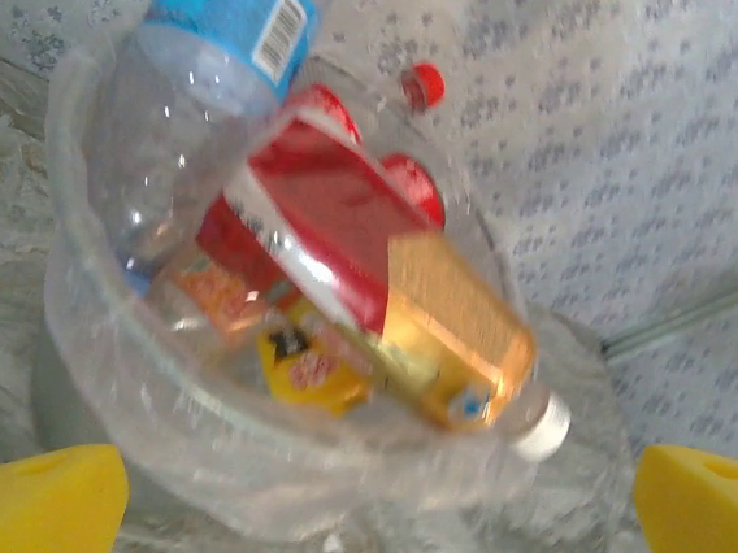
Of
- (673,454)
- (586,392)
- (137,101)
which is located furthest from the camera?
(586,392)

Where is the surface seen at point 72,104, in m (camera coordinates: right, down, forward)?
(-0.115, -0.066, 0.196)

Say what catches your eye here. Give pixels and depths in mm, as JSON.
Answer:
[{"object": "bin", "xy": [146, 413], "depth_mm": 180}, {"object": "orange bottle", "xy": [463, 340], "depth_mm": 198}, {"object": "blue-labelled bottle", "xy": [229, 24], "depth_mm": 212}]

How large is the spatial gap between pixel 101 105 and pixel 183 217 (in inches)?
2.24

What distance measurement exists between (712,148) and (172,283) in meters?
0.661

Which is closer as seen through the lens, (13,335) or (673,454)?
(673,454)

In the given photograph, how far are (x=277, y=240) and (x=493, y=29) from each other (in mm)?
422

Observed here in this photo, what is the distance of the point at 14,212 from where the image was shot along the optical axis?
0.445 m

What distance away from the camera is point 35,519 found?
7.1 centimetres

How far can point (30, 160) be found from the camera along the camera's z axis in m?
0.477

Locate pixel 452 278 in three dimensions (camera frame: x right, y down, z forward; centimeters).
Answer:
(3.3, 0.1, 20.2)

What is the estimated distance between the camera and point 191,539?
0.397 metres

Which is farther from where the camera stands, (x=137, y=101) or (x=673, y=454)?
(x=137, y=101)

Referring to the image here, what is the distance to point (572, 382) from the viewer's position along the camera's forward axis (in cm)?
83.8

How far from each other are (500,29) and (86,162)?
43.4 cm

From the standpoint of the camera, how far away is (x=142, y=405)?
0.178 m

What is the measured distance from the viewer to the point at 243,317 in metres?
0.251

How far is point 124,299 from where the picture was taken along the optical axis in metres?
0.167
